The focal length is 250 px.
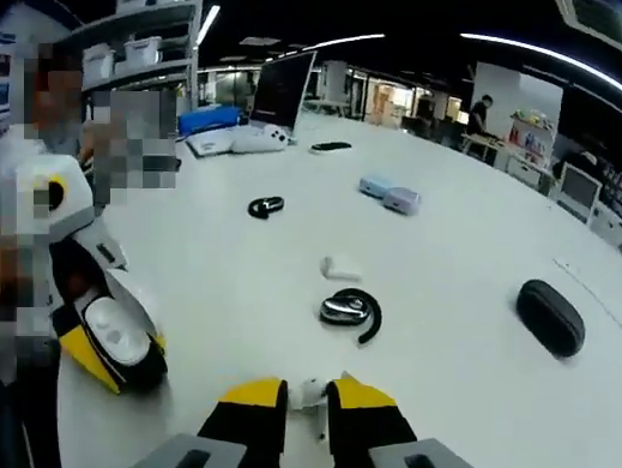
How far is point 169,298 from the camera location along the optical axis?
0.561ft

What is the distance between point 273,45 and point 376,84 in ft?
8.252

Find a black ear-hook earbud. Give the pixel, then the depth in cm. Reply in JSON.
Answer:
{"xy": [351, 309], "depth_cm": 16.1}

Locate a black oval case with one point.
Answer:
(550, 316)

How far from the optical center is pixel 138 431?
0.081m

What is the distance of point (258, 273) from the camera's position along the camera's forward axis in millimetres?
203

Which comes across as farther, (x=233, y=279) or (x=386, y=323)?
(x=233, y=279)

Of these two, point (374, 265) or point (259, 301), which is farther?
point (374, 265)

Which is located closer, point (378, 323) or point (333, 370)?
point (333, 370)

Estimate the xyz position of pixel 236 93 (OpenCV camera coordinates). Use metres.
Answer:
(-1.746, -3.409, 5.207)

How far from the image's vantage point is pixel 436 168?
1.837 feet

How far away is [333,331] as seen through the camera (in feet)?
0.513

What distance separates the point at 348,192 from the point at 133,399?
0.344m

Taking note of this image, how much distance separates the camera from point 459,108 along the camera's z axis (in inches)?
161.50

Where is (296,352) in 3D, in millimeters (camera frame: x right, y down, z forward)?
(-9, 71, 142)

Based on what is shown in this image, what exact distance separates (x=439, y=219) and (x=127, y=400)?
37.8cm

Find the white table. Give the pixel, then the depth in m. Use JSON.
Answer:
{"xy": [478, 389], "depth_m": 0.112}

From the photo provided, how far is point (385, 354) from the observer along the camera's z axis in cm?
14.1

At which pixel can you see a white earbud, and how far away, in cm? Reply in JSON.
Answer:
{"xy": [311, 391], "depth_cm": 11.2}

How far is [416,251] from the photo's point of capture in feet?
0.795

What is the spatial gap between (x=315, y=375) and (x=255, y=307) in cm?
6.6

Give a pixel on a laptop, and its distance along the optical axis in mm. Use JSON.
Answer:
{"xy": [260, 108], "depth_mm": 772}
